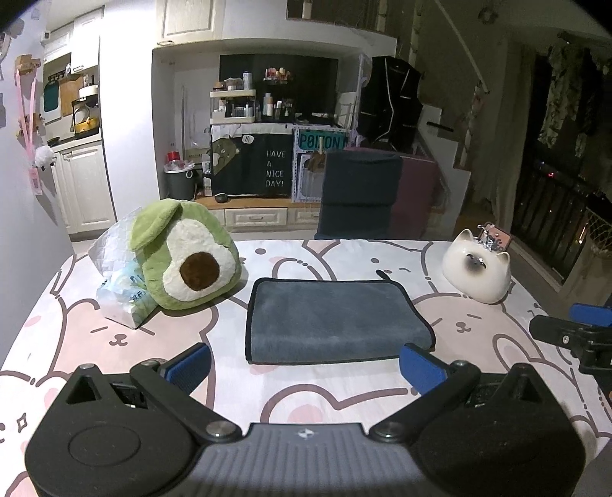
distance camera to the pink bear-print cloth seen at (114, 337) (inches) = 15.6
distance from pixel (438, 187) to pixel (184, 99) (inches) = 89.5
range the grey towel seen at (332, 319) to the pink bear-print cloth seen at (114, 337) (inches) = 14.7
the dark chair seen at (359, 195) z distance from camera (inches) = 50.2
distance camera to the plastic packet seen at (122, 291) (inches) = 15.2
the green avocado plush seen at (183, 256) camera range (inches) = 16.9
